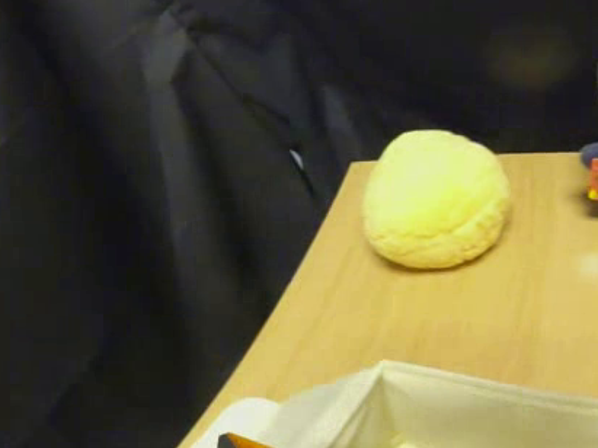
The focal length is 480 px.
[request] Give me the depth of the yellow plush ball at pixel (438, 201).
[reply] 0.475 m
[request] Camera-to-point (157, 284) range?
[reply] 0.877 m
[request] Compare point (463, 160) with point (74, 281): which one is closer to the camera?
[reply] point (463, 160)
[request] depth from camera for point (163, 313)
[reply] 0.878 m
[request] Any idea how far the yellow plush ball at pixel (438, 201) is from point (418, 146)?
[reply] 0.095 m
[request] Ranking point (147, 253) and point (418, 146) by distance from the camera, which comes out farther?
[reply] point (147, 253)
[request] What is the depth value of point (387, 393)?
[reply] 0.292 m
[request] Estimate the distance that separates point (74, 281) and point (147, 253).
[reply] 0.171 m
